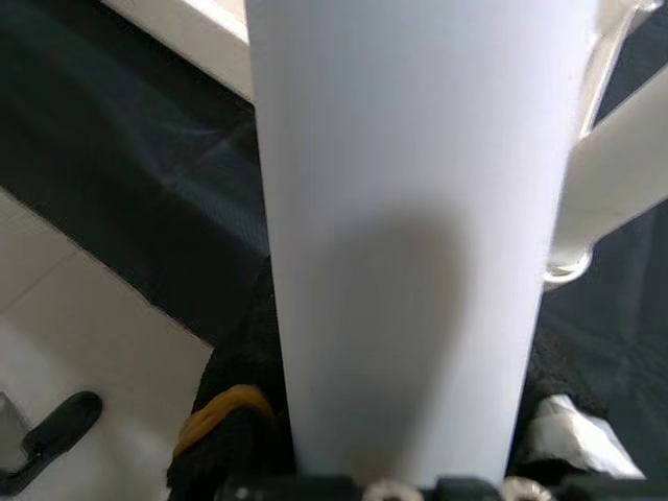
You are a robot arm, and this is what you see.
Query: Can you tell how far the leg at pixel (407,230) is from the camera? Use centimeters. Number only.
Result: 5.0
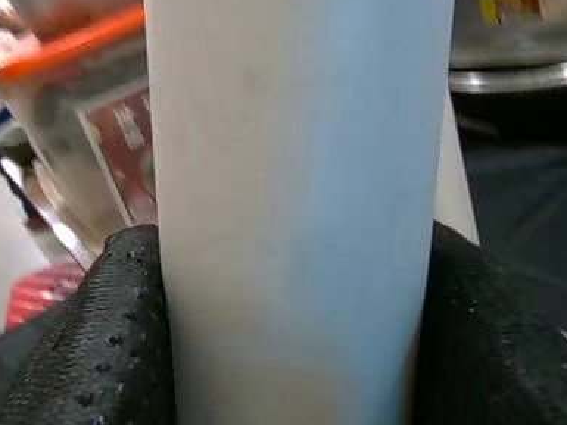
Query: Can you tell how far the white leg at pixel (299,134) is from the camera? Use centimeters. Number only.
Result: 6.3
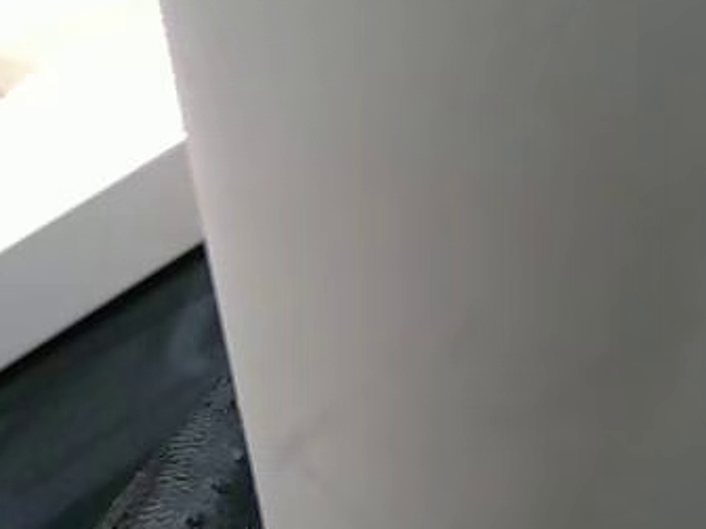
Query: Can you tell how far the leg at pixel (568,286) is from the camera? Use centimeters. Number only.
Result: 5.0
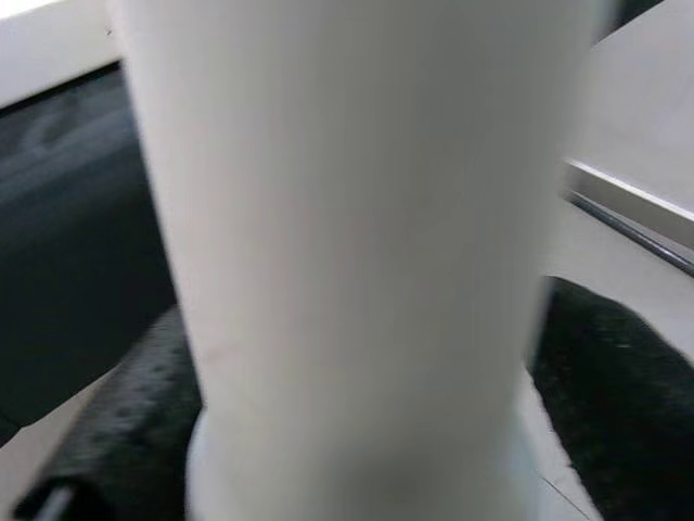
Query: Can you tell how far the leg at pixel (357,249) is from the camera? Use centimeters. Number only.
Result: 5.0
